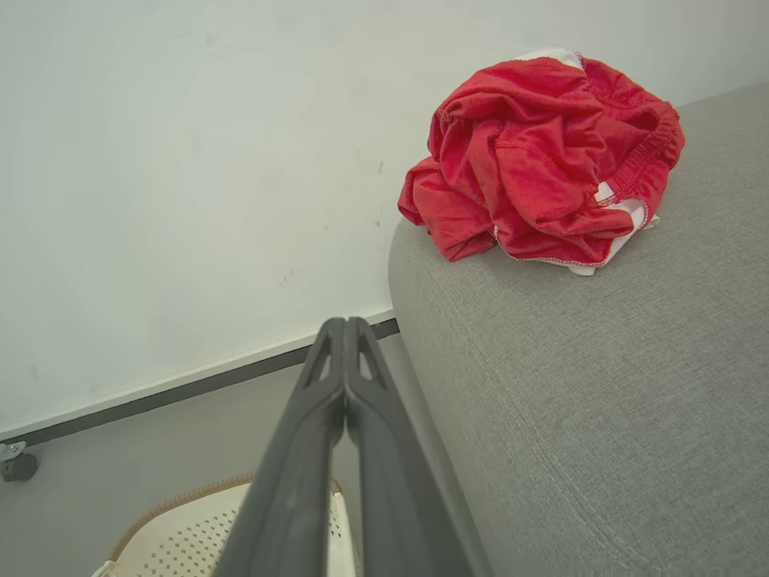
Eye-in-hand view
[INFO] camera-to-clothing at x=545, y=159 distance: 269 millimeters
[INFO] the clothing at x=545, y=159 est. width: 197 millimeters
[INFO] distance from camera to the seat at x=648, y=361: 229 millimeters
